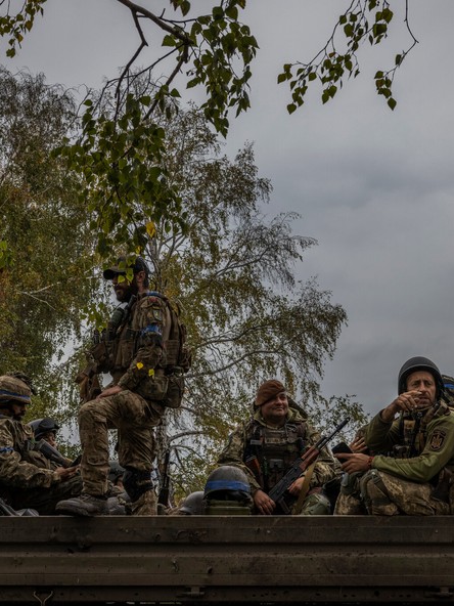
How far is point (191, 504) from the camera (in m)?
6.340
